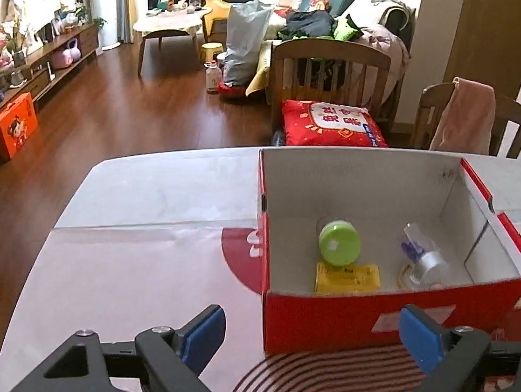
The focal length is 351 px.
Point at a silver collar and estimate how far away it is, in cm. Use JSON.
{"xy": [424, 258], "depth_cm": 39.2}
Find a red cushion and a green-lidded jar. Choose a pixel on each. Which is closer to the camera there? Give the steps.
Red cushion: pixel (333, 123), depth ≈ 113.8 cm
Green-lidded jar: pixel (338, 242), depth ≈ 37.4 cm
Depths: 37.4 < 113.8
Answer: green-lidded jar
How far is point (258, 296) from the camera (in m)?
0.392
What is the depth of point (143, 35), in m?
2.600
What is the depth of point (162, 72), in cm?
294.5
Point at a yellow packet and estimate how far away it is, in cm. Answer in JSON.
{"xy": [346, 278], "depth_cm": 38.1}
